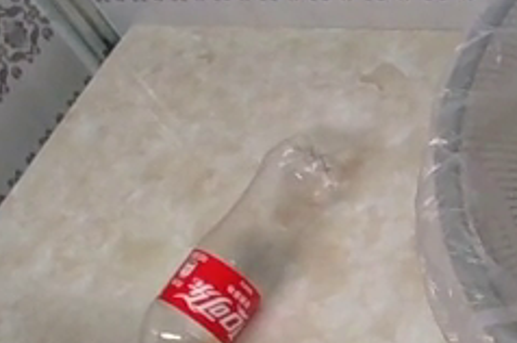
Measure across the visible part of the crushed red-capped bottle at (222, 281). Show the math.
True size ≈ 6.5 cm
Endpoints: (187, 254), (260, 309)
Apparent size = √((260 - 187)² + (309 - 254)²) = 91 px
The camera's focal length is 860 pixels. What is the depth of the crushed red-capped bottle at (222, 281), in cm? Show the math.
Distance = focal length × true size / apparent size = 860 × 6.5 / 91 = 61.4 cm
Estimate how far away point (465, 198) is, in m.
0.25
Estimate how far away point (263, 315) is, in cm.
63.3
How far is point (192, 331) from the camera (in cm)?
59.2
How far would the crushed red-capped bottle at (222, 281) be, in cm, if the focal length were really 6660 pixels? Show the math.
Distance = focal length × true size / apparent size = 6660 × 6.5 / 91 = 475.7 cm
